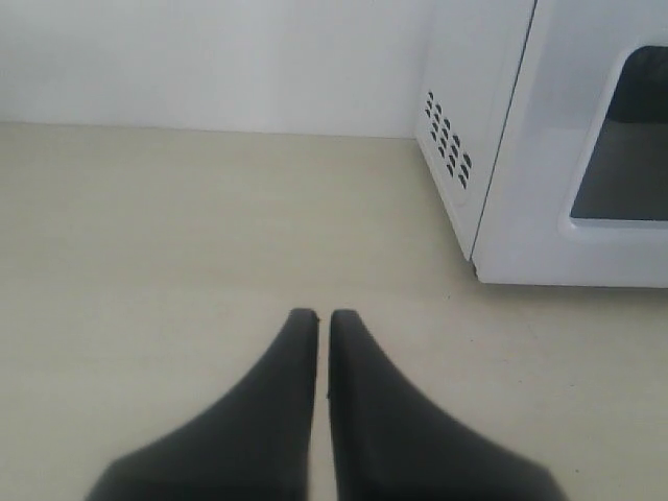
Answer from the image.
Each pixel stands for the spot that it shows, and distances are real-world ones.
Question: How far is it from the point at 92,367 over to the point at 498,123? Don't use digits.
Answer: Thirty-two centimetres

Question: Verify: the point at 187,256 has smaller depth from the camera than the point at 597,218. (yes/no)
Answer: No

Question: How far away does the point at 239,140 sit from the point where this was shot? Don't use digits.
Answer: Sixty-four centimetres

